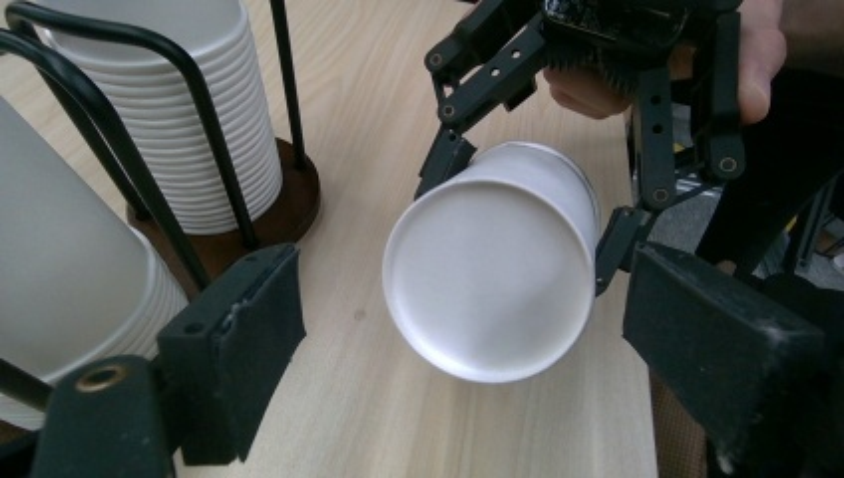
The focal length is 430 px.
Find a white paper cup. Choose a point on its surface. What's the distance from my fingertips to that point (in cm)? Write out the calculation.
Where the fingertips would meet: pixel (459, 267), depth ≈ 11.4 cm
White paper cup: pixel (494, 241), depth ≈ 10.9 cm
Ahead = object depth − fingertip depth = 10.9 − 11.4 = -0.5 cm
Right of the fingertips ≈ 0.9 cm
Down from the fingertips ≈ -0.7 cm
Distance = √(ahead² + right² + down²) = √((-0.5)² + 0.9² + (-0.7)²) = 1.2 cm
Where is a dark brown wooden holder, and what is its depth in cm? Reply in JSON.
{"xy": [283, 224], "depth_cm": 24.3}
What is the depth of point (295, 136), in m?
0.251
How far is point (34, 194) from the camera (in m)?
0.116
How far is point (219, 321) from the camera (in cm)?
6.6
